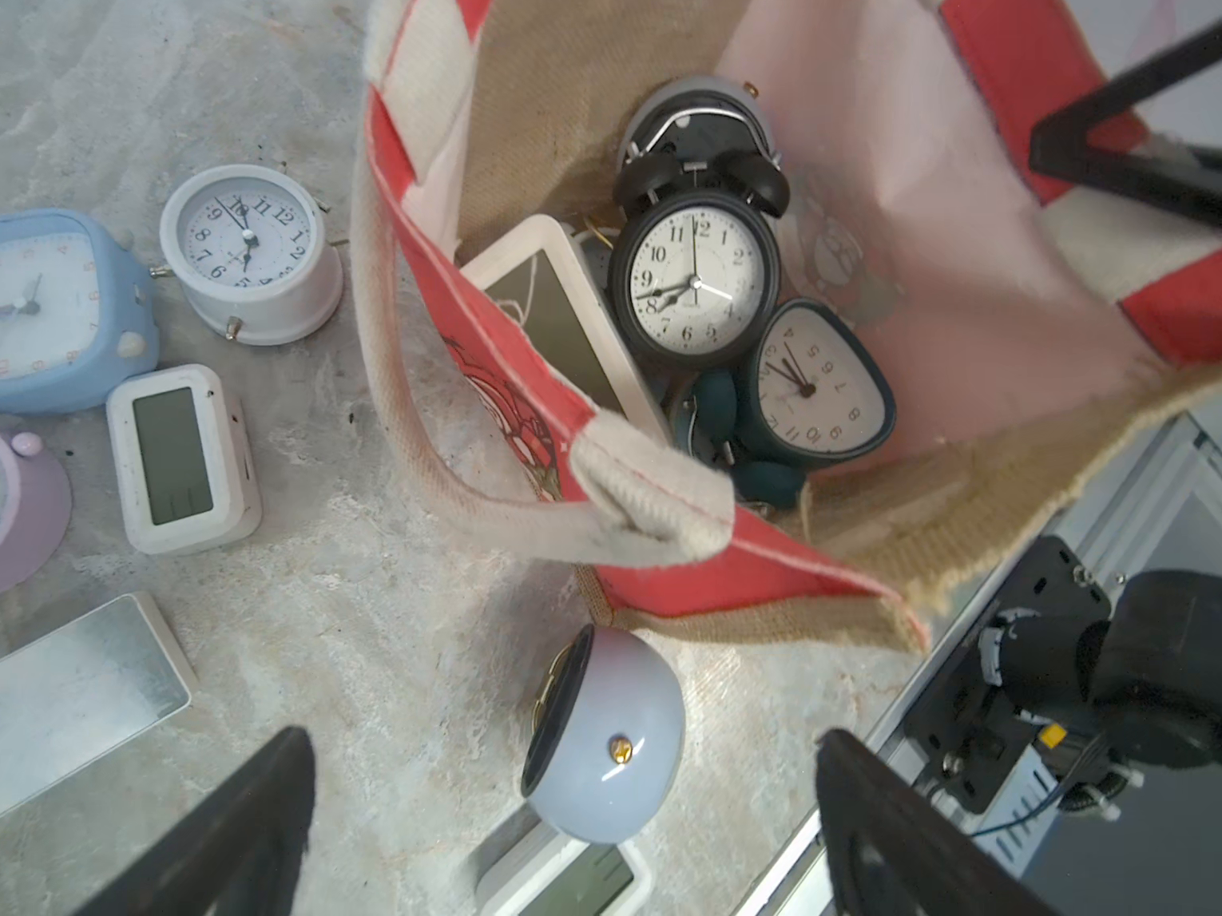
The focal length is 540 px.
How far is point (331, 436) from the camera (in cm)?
32.1
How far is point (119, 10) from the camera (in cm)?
35.3
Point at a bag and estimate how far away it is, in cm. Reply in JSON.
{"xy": [909, 65], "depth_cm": 21.8}
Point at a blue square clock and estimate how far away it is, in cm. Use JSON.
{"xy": [30, 295], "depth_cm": 27.2}
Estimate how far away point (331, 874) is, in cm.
27.4
